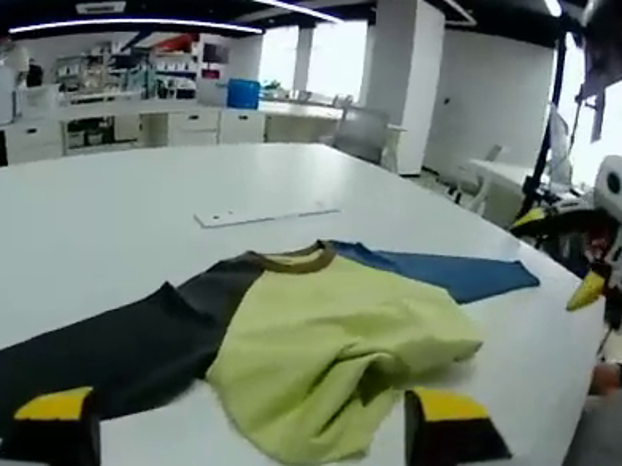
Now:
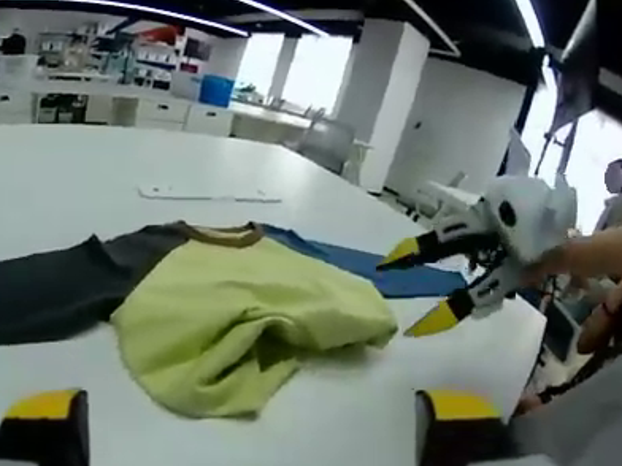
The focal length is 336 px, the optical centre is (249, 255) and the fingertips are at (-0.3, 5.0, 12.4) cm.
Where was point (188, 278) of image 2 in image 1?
[276, 319]
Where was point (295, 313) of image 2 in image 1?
[391, 345]
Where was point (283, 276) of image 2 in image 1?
[364, 299]
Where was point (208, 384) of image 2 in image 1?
[320, 433]
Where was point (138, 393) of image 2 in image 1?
[250, 451]
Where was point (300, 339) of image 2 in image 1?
[395, 367]
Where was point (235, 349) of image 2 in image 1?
[342, 393]
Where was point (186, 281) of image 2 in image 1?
[276, 323]
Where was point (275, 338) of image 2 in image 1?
[373, 372]
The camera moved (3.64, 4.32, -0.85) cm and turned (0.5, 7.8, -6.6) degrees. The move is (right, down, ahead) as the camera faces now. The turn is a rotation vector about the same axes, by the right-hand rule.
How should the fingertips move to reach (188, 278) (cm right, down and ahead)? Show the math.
Match in image 1: (276, 319)
Lens distortion: small
Corrected for the turn = (276, 319) rotated by (-0.5, -7.8, 6.6) degrees = (223, 322)
Disparity in y = 322 - 278 = 44 px
Pixels from centre = 322 - 255 = 67 px
Depth = (focal length * move down - pixels from centre * move ahead) / disparity = (336 * 4.32 - 67 * (-0.85)) / 44 = (1451.52 - (-56.95)) / 44 = 1508.47 / 44 = 34.3 cm
Right of the camera = (x - centre x) * depth / focal length = (188 - 249) * 34.3 / 336 = -6.2 cm
Down from the camera = (y - centre y) * depth / focal length = (278 - 255) * 34.3 / 336 = 2.3 cm
Offset = (right, down, depth) - fingertips = (-6.2, 2.3, 34.3) - (-0.3, 5.0, 12.4) = (-5.9, -2.7, 21.9) cm
If I closed now, would that point be between the fingertips? no
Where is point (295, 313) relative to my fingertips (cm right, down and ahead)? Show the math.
Match in image 1: (391, 345)
Lens distortion: too large to triangulate
Depth by eye: about 29.8 cm
Right of the camera = (x - centre x) * depth / focal length = (295 - 249) * 29.8 / 336 = 4.1 cm
Down from the camera = (y - centre y) * depth / focal length = (313 - 255) * 29.8 / 336 = 5.1 cm
Offset = (right, down, depth) - fingertips = (4.1, 5.1, 29.8) - (-0.3, 5.0, 12.4) = (4.4, 0.1, 17.4) cm
If I closed now, would that point be between the fingertips? no
